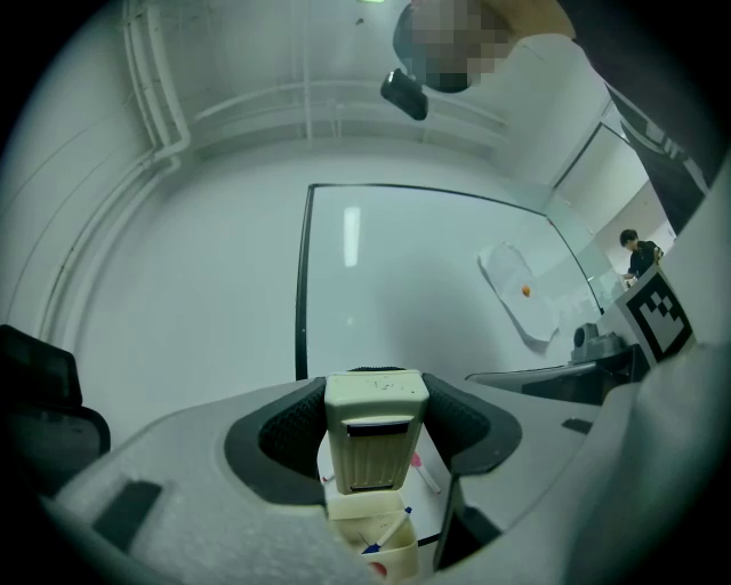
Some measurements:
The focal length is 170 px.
1. How much distance separates the camera from the surface at (314, 191)? Roughly is fine.
Approximately 0.45 m.
2. How much distance separates the camera from the surface at (500, 288)? Roughly is fine.
Approximately 0.37 m.
3. How much distance separates the camera from the surface at (508, 317)? Roughly is fine.
Approximately 0.34 m.
4. How much distance separates the camera from the surface at (420, 339)? Roughly is fine.
Approximately 0.30 m.
5. How much distance separates the camera from the surface at (302, 247)? Roughly is fine.
Approximately 0.36 m.
6. How much distance separates the camera from the surface at (356, 309)? Roughly is fine.
Approximately 0.31 m.
